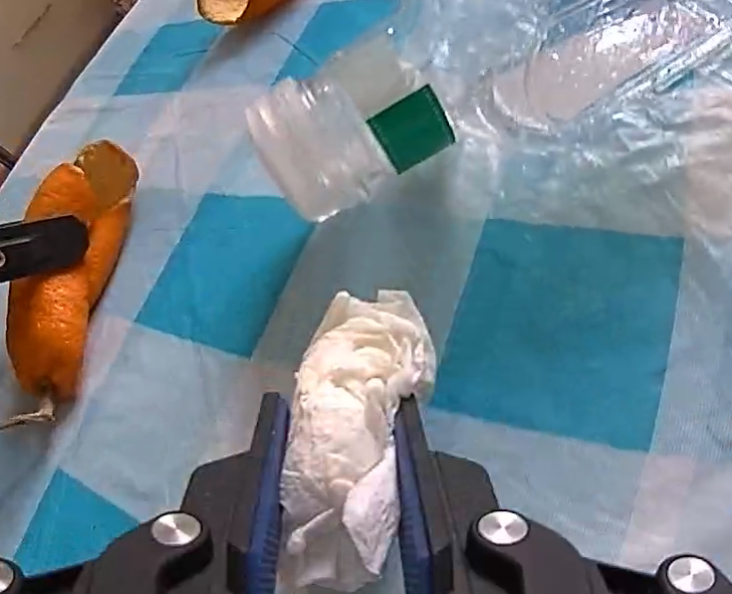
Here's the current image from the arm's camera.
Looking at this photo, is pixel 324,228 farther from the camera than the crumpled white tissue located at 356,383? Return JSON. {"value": true}
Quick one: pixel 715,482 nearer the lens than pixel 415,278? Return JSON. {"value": true}
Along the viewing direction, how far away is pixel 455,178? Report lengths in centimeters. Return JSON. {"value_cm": 18}
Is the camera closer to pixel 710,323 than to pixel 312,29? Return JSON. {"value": true}
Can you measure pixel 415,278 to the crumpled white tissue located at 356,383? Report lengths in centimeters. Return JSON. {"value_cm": 6}
